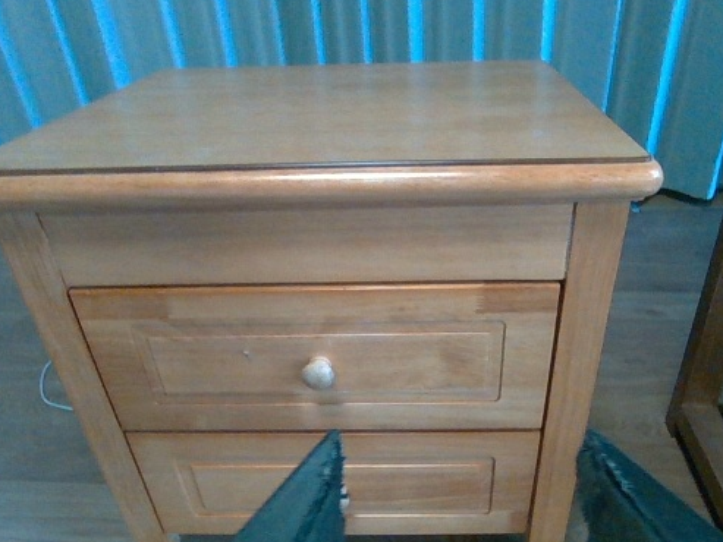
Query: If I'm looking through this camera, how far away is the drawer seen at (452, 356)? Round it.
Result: Approximately 46 centimeters
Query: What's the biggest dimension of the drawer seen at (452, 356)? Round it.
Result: Approximately 36 centimeters
